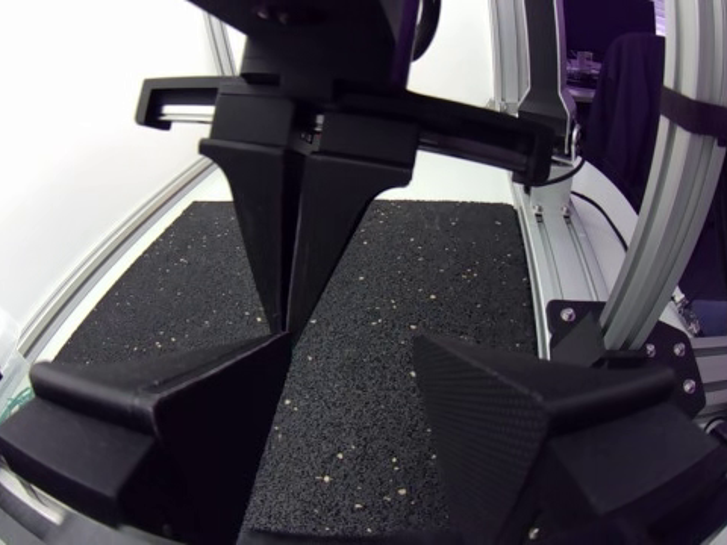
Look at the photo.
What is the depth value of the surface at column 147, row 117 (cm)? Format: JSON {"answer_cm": 11.1}
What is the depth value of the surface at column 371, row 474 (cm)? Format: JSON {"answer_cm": 22.6}
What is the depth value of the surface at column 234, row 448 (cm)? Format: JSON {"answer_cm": 6.3}
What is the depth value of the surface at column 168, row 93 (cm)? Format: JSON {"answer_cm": 10.9}
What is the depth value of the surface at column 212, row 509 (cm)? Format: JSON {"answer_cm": 5.1}
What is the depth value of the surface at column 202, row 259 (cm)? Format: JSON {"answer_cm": 46.5}
